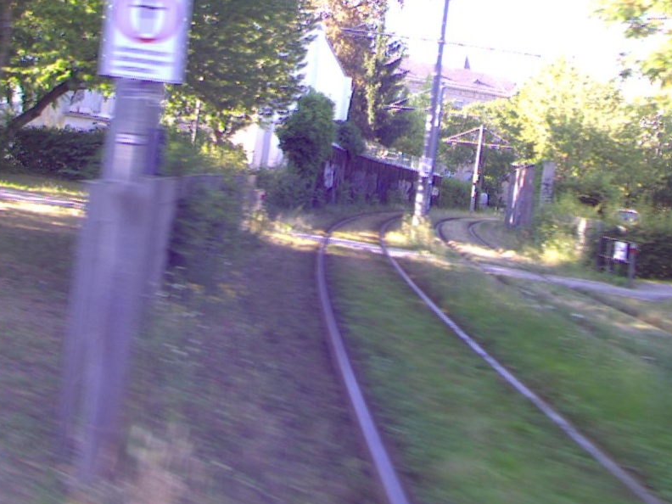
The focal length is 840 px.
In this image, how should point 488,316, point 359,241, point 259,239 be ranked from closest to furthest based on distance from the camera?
point 488,316 < point 259,239 < point 359,241

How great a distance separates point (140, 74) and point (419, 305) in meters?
7.61

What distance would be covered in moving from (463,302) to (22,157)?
2509 cm

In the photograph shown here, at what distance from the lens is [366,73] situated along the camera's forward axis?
55.9 meters

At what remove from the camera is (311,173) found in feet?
105

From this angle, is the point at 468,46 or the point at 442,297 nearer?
the point at 442,297

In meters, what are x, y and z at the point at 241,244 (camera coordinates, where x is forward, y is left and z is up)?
(12.11, 1.37, 0.11)

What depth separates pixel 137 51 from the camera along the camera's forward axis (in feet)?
11.2

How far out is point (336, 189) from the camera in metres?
41.2

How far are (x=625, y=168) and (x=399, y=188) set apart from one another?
29853mm

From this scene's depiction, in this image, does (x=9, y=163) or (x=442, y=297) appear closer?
(x=442, y=297)

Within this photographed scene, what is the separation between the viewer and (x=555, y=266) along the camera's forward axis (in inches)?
862

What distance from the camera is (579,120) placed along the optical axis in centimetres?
3334

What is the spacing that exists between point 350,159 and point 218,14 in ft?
93.3

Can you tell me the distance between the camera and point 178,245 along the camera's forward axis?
298 inches

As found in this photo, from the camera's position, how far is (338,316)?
9486 mm

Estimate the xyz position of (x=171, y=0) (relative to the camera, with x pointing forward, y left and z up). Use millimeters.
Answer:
(3453, 696, 1022)

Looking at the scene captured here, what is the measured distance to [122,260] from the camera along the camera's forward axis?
3491 millimetres

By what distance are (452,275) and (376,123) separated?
4171 centimetres

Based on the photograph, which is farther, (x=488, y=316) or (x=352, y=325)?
(x=488, y=316)

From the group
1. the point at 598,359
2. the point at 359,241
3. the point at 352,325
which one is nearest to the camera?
the point at 598,359

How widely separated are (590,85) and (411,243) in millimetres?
15446

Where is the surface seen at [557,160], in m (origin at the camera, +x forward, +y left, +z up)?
(35.07, -9.28, 3.72)
